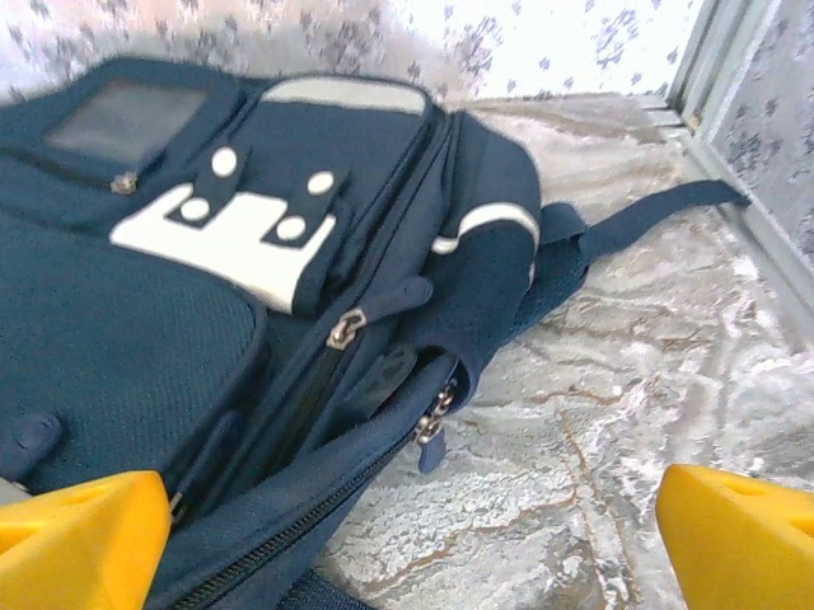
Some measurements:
(1) Determine whether the bag at pixel column 263, row 276 must move left or right to become horizontally centred in the image.
Solution: right
(2) With the zipper at pixel column 238, row 571 held fixed, is a leftward move what the gripper needs to line up with it?
Solution: yes
(3) With the camera as the reference point, is the zipper at pixel column 238, row 571 closer or farther than the bag at pixel column 263, row 276?
Solution: closer
